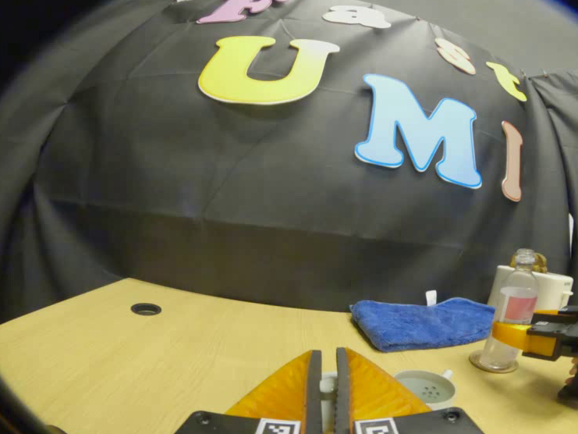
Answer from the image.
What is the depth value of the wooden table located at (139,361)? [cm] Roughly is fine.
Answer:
22 cm.
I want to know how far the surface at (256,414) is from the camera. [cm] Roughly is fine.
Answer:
6 cm.
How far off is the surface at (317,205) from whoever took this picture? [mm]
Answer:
538 mm.
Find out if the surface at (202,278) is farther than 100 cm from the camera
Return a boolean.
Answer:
False
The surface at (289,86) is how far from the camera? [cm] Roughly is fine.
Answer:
55 cm.
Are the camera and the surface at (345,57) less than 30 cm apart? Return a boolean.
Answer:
False
